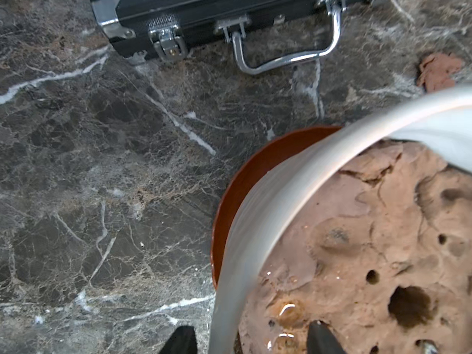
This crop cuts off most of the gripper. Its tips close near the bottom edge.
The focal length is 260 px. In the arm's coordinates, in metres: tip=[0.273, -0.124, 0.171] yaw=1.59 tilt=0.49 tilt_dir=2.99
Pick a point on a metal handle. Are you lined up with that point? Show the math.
Metal handle: at (337, 2)
Going straight down, the gripper lands at: (244, 294)
Error right in the image ≈ 0.090 m
Error up in the image ≈ 0.209 m
Image right, in the arm's axes = (cos(yaw), sin(yaw)) = (cos(1.59), sin(1.59)) = (-0.019, 1.000)
Image up, in the arm's axes = (-sin(yaw), cos(yaw)) = (-1.000, -0.019)
Move = error right · image right + error up · image up = 0.090 · (-0.019, 1.000) + 0.209 · (-1.000, -0.019) = (-0.211, 0.086) m
Target = tip + move = (0.273, -0.124) + (-0.211, 0.086) = (0.062, -0.038) m
Distance to move = √((-0.211)² + 0.086²) = 0.228 m
Lined up (within 0.02 m)? 0.228 ≥ 0.02, so no
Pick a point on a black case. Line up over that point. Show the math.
Black case: at (159, 13)
Going straight down, the gripper lands at: (244, 294)
Error right in the image ≈ -0.057 m
Error up in the image ≈ 0.175 m
Image right, in the arm's axes = (cos(yaw), sin(yaw)) = (cos(1.59), sin(1.59)) = (-0.019, 1.000)
Image up, in the arm's axes = (-sin(yaw), cos(yaw)) = (-1.000, -0.019)
Move = error right · image right + error up · image up = -0.057 · (-0.019, 1.000) + 0.175 · (-1.000, -0.019) = (-0.174, -0.060) m
Target = tip + move = (0.273, -0.124) + (-0.174, -0.060) = (0.099, -0.184) m
Distance to move = √((-0.174)² + (-0.060)²) = 0.184 m
Lined up to begin with (within 0.02 m)? 0.184 ≥ 0.02, so no
